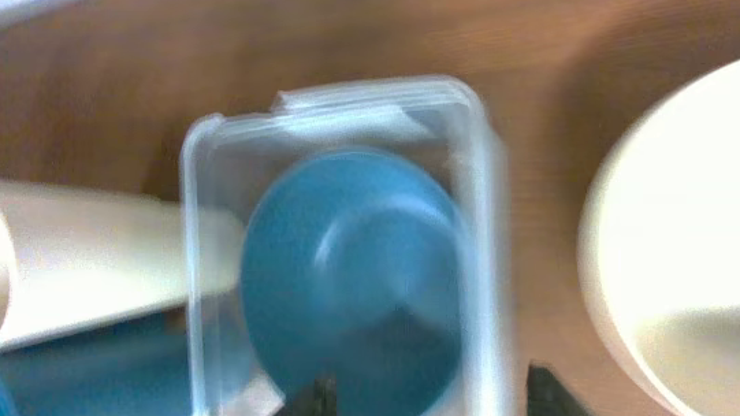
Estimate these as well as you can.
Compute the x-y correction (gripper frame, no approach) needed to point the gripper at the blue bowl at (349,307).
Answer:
50 mm left / 104 mm down
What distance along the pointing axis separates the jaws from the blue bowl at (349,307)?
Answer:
183 mm
